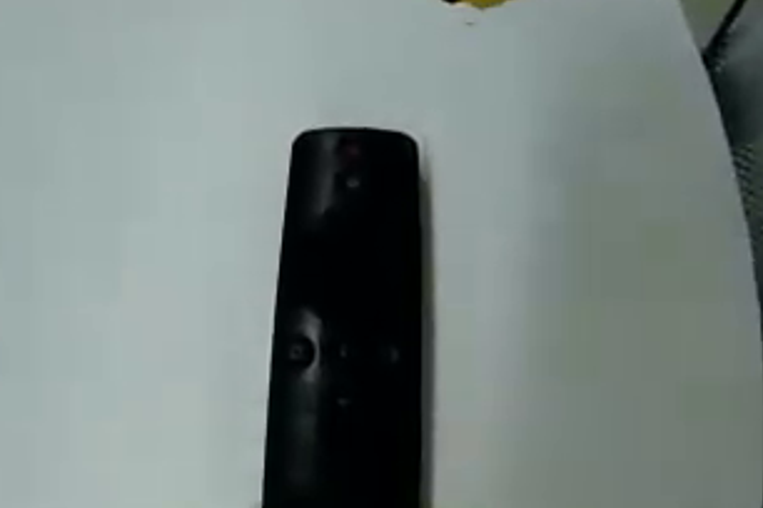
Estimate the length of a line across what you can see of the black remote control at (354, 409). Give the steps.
Real size: about 3.4 cm
Endpoints: (270, 402), (421, 416)
Size in pixels = sqrt((421 - 270)^2 + (416 - 402)^2) = 152 px
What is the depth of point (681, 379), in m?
0.134
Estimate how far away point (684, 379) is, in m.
0.134
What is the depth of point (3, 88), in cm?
18.6
